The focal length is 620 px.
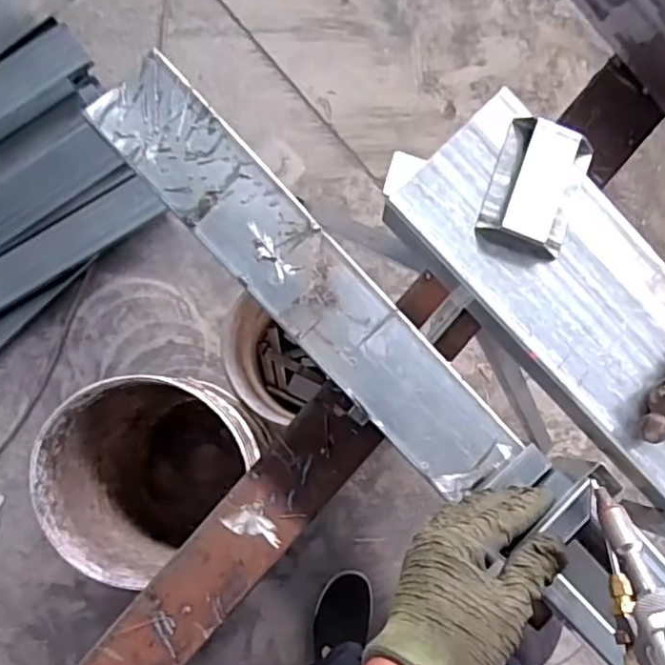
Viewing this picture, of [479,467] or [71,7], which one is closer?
[479,467]

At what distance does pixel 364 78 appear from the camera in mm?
1304

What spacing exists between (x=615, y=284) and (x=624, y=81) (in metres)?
0.224

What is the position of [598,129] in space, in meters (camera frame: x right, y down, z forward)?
(0.266, -0.196, 0.630)

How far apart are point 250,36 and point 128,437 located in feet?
2.580

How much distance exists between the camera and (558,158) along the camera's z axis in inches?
21.12

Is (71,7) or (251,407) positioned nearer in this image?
(251,407)

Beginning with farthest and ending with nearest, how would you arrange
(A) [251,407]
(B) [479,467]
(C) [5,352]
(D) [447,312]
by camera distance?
(C) [5,352], (A) [251,407], (D) [447,312], (B) [479,467]

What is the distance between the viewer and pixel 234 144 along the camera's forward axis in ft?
1.757

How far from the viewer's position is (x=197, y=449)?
4.040ft

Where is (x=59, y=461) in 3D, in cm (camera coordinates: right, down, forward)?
(-39.3, 19.6, 94.2)

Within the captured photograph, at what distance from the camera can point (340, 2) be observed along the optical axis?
1322 millimetres

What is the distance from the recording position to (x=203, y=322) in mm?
1277

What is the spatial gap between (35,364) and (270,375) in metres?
0.444

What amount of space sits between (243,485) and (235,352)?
47.7 cm

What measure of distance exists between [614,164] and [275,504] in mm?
474

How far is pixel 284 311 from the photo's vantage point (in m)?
0.516

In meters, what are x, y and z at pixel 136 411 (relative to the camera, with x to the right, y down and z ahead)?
(-0.335, 0.146, 1.123)

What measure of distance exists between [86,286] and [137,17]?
1.636ft

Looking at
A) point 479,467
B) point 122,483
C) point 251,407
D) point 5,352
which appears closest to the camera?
point 479,467

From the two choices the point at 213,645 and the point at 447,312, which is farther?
the point at 213,645

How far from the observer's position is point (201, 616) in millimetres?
581

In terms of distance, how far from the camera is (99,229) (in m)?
1.247
